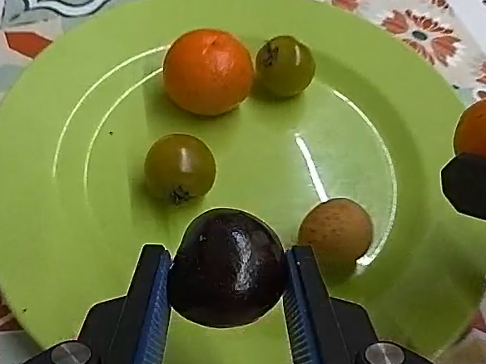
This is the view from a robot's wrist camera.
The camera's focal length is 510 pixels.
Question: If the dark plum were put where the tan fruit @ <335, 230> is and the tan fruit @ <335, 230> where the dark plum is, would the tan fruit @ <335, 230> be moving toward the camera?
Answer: Yes.

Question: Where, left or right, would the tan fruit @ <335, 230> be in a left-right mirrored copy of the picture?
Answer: Left.

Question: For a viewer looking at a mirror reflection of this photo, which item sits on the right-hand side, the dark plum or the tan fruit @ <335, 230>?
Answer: The dark plum.

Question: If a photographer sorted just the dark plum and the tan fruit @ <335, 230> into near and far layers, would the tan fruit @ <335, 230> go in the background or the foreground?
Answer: The background.

